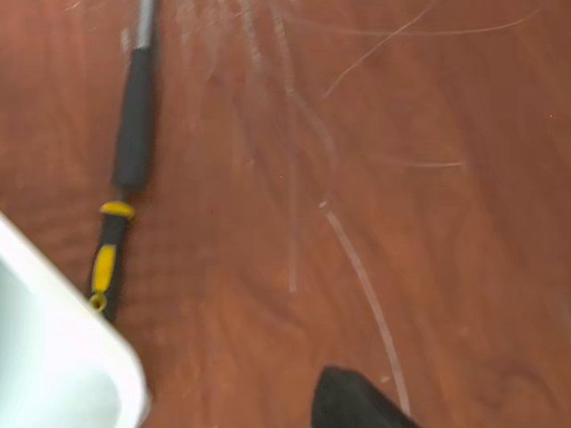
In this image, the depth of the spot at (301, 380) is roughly 28.2 cm.
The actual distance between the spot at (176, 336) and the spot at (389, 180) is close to 12.7 cm.
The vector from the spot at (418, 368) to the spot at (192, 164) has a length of 13.0 cm.
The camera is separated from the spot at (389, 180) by 30.9 cm.
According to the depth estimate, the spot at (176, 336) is 28.2 cm from the camera.
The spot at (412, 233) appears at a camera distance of 30.3 cm.
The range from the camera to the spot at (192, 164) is 30.5 cm.
